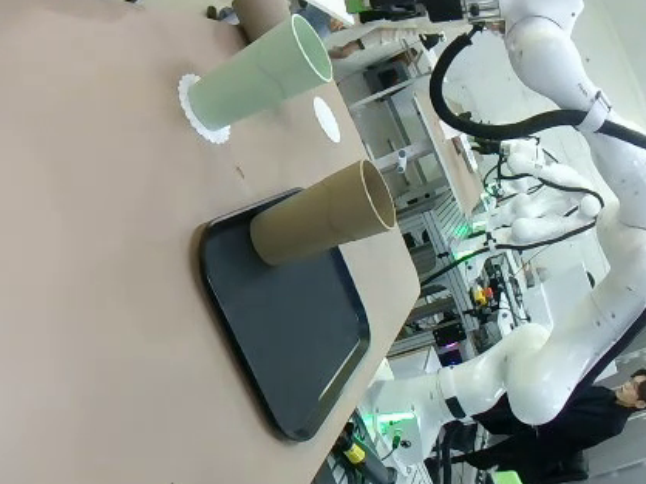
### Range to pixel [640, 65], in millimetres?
4228 mm.

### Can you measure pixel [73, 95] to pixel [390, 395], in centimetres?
Somewhere around 88.3 cm.

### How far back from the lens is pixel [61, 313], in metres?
Close to 0.384 m.

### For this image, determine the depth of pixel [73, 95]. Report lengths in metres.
It's about 0.473 m away.

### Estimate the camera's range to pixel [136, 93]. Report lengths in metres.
I'd estimate 0.561 m.

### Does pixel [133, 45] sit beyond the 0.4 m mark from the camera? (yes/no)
yes

